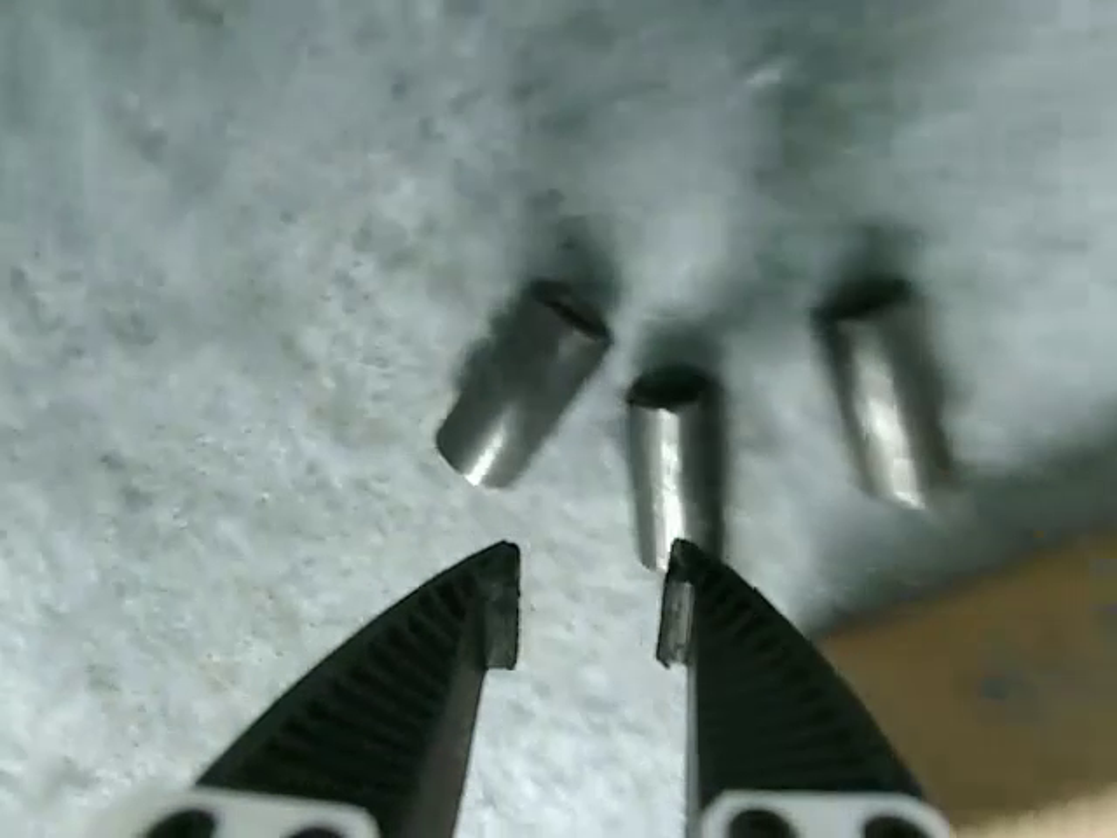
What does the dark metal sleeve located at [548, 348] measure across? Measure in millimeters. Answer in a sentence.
Measured across, the dark metal sleeve located at [548, 348] comes to 16 mm.
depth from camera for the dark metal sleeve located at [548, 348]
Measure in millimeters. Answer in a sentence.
The distance from the camera to the dark metal sleeve located at [548, 348] comes out to 130 mm.
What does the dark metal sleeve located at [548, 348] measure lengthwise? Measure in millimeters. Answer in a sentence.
At full length, the dark metal sleeve located at [548, 348] measures close to 38 mm.
